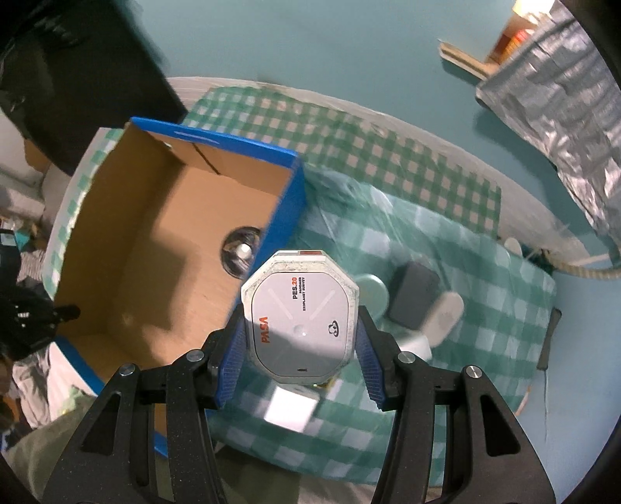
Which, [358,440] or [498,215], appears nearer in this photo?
[358,440]

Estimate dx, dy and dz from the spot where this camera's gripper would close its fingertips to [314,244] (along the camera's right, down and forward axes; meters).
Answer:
(0.015, -0.043, 0.149)

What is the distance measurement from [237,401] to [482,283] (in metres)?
0.353

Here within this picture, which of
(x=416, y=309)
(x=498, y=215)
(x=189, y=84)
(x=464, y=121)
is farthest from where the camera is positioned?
(x=189, y=84)

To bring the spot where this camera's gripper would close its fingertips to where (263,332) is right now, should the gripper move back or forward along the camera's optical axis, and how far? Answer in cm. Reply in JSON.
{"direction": "back", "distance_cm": 2.6}

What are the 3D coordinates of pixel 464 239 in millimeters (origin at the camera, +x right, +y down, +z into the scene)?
(217, -15, 264)

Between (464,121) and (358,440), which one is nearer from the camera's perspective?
(358,440)

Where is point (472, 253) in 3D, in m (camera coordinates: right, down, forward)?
(0.229, 0.004, 0.260)

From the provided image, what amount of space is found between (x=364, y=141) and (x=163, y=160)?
566mm

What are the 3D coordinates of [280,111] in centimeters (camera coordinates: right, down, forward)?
(-6.6, -46.5, 70.2)

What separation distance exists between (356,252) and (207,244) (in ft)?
0.599

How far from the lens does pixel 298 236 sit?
281 mm

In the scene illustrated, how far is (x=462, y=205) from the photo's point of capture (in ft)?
2.009

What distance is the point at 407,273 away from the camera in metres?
0.230

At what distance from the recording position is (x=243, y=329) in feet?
0.330

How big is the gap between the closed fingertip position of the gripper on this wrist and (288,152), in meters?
0.124

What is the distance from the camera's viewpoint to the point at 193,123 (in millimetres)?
724

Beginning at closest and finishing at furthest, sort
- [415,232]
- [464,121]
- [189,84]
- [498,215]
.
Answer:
[415,232], [464,121], [498,215], [189,84]

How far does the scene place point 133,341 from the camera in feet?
0.882

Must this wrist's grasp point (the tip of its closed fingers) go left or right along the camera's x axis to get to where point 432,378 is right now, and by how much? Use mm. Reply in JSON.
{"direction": "right", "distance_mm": 41}

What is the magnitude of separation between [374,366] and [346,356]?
0.110 feet

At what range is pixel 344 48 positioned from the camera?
440 millimetres

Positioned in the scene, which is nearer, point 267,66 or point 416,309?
point 416,309

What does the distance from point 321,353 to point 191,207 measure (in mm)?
270

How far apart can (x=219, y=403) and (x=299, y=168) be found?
6.68 inches

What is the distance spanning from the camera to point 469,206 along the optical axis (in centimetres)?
60.7

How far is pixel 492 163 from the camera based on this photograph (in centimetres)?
54.4
